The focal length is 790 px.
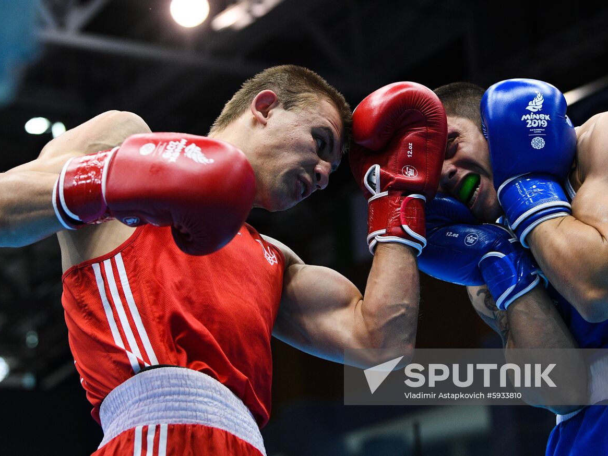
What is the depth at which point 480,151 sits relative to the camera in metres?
2.72

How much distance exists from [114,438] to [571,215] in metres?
1.39

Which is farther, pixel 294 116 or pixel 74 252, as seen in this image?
pixel 294 116

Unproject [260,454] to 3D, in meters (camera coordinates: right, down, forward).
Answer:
(-0.12, 0.61, 2.14)

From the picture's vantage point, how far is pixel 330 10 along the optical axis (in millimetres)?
8676

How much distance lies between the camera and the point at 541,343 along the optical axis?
2361 mm

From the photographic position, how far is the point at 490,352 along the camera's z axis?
210 inches

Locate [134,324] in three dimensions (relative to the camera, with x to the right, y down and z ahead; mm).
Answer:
(-445, 255, 2098)

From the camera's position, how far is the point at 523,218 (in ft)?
7.49

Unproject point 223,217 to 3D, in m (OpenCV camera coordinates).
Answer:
(-0.19, -0.02, 1.84)

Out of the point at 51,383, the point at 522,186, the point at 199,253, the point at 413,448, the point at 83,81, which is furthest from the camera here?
the point at 51,383

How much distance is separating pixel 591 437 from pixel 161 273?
130cm

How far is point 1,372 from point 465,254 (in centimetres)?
1296

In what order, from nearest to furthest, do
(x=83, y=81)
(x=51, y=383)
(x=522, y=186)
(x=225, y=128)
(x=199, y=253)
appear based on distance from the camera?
1. (x=199, y=253)
2. (x=522, y=186)
3. (x=225, y=128)
4. (x=83, y=81)
5. (x=51, y=383)

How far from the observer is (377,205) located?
260cm

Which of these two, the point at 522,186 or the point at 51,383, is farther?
the point at 51,383

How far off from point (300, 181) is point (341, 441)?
4.19 m

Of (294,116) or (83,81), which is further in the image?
(83,81)

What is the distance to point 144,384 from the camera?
6.67ft

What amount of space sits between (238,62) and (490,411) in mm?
4332

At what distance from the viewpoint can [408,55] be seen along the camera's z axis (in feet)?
29.0

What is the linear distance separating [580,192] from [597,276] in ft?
0.94

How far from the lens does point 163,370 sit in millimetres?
2046
